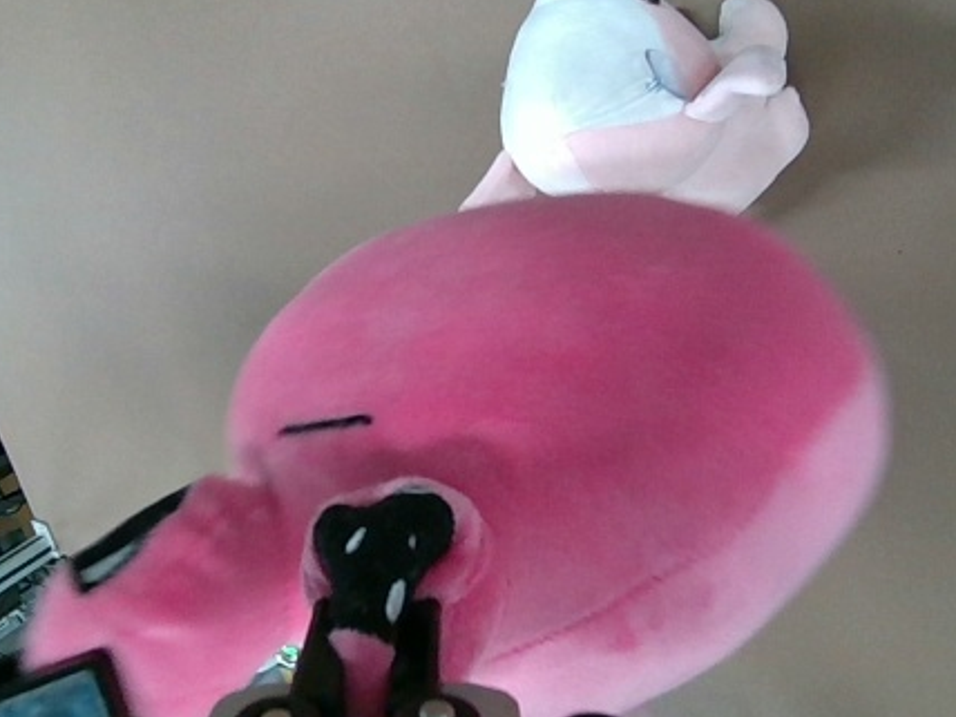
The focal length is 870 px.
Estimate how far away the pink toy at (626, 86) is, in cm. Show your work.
True size ~ 12.2 cm
Endpoints: (505, 84), (789, 89)
Size in pixels = sqrt((789 - 505)**2 + (89 - 84)**2) = 284 px
Depth = focal length * true size / size in pixels = 870 * 12.2 / 284 = 37.4 cm
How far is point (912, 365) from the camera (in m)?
0.501
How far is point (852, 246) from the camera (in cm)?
49.5
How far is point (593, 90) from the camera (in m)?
0.370
